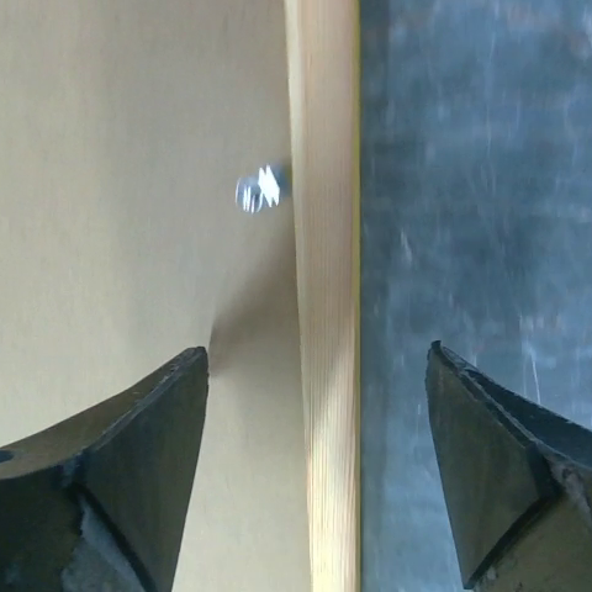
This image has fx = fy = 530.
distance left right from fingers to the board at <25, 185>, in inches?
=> 3.4 inches left.
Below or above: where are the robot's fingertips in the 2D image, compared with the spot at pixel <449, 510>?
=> Above.
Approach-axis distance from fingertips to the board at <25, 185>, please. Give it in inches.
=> Around 1.7 inches.
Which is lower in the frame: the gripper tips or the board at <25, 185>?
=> The gripper tips.
